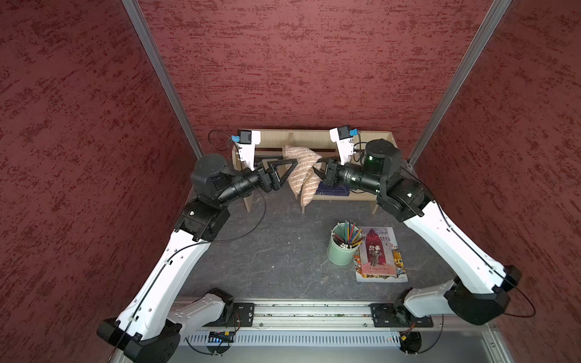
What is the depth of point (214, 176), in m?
0.417
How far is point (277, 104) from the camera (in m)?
1.001
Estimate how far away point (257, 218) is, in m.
1.001
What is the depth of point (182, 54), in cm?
84.3
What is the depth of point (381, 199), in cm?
46.5
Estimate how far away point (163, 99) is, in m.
0.920
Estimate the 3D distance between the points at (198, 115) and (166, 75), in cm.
21.1
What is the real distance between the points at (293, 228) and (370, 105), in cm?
66.0
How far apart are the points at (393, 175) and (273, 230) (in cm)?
63.6
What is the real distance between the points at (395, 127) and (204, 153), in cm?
103.6
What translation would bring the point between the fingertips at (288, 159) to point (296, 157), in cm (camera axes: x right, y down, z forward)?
2.0, -0.5, 1.2
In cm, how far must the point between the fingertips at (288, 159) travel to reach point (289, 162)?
4.9
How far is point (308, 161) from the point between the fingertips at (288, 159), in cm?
5.2
